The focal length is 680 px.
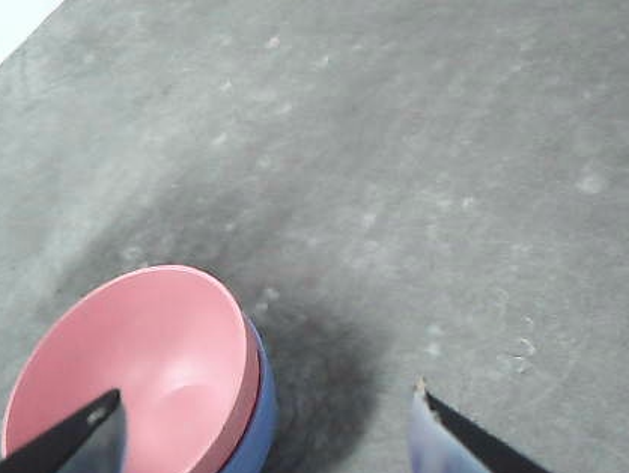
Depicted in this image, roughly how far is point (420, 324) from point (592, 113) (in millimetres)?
200

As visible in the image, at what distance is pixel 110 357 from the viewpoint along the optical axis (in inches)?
16.24

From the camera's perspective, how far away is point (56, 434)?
0.10 m

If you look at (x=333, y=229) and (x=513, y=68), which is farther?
(x=513, y=68)

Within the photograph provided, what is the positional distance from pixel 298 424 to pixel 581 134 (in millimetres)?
275

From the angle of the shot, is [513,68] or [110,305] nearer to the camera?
[110,305]

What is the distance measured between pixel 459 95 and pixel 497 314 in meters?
0.21

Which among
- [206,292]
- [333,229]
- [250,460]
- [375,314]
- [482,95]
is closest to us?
[250,460]

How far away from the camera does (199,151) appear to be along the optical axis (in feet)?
2.03

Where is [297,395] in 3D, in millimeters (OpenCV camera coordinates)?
(-11, 99, 419)

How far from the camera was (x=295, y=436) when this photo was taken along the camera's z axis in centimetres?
40.1

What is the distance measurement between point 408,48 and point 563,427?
0.37 m

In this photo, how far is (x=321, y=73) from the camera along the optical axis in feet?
2.08

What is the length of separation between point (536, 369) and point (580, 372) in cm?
2.2

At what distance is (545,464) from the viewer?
347mm

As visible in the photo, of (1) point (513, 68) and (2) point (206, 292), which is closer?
(2) point (206, 292)

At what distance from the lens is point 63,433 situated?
4.08 inches

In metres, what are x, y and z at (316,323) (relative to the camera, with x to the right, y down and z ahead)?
(0.002, 0.058, 0.450)

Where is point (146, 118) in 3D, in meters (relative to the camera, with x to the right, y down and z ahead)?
(-0.170, -0.119, 0.684)

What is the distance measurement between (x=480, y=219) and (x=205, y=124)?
0.30 metres

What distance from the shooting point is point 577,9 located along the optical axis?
57.2 centimetres

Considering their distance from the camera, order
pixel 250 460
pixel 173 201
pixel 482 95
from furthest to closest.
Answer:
pixel 173 201 → pixel 482 95 → pixel 250 460

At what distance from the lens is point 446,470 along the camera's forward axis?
110mm
